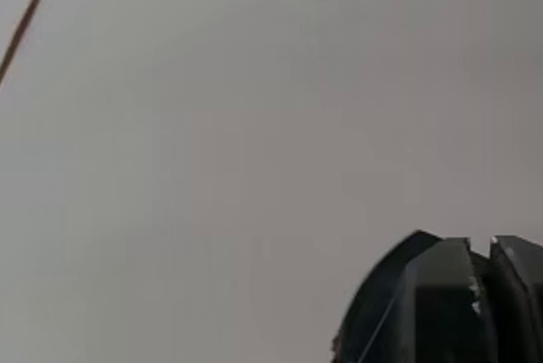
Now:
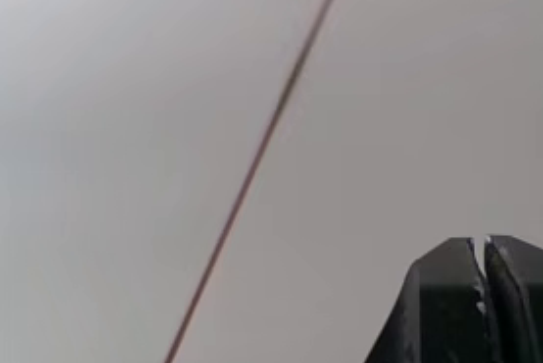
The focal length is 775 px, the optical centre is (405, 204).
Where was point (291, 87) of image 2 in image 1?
[26, 38]
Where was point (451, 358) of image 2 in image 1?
on the gripper
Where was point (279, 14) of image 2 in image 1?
out of view
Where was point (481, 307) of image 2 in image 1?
on the gripper
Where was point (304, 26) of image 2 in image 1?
out of view
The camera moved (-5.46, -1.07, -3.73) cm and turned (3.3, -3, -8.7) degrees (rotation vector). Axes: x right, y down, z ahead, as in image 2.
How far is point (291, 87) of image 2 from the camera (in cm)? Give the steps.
Same point in image 1: (26, 38)
Lens distortion: small
Without the rotation = (26, 38) rotated by (-3.3, 3, 8.7) degrees = (104, 37)
Parallax in x = 104 - 291 = -187 px
Pixels from centre = 104 - 405 = -301 px
Depth = (focal length * move right - pixels from centre * move ahead) / parallax = (775 * (-5.46) - (-301) * (-3.73)) / (-187) = (-4231.5 - 1122.73) / (-187) = -5354.23 / (-187) = 28.6 cm
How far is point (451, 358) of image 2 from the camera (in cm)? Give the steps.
Same point in image 1: it moves with the camera, so can't triangulate
Depth by eye ≈ 6.8 cm
